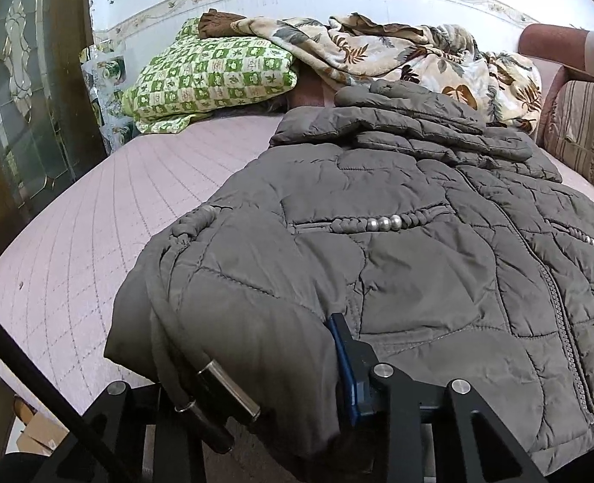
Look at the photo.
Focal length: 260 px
The estimated depth of the leaf-print blanket seen at (x=397, y=52) from the camera is fifty-six centimetres.
The estimated depth of the green checked pillow seen at (x=214, y=78) from the camera is fifty-five centimetres.
The estimated depth of the grey-brown quilted jacket seen at (x=418, y=240) from the camera is seventeen centimetres.
The estimated depth of the pink quilted bed seen at (x=98, y=222) from the camera is twenty-seven centimetres.
The estimated depth of pixel (x=216, y=457) from the camera is nine centimetres.
The estimated depth of pixel (x=247, y=309) from the camera is eight centimetres.
